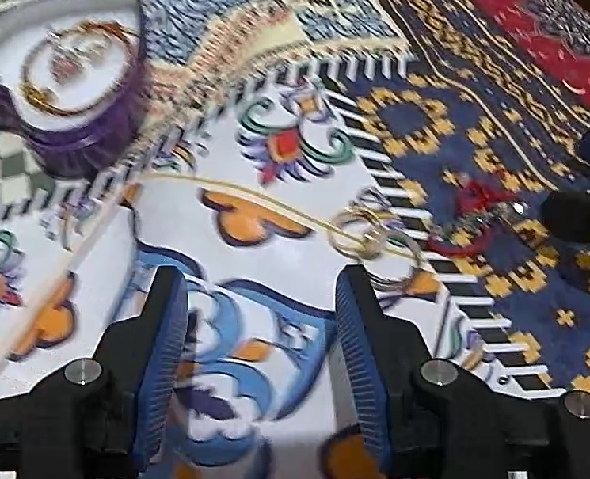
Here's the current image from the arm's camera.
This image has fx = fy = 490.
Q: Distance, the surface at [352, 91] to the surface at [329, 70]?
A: Roughly 1.4 cm
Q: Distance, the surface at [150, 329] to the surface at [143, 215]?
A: Roughly 9.6 cm
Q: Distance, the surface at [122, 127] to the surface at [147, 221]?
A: Roughly 5.3 cm
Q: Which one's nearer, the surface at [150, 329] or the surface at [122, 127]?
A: The surface at [150, 329]
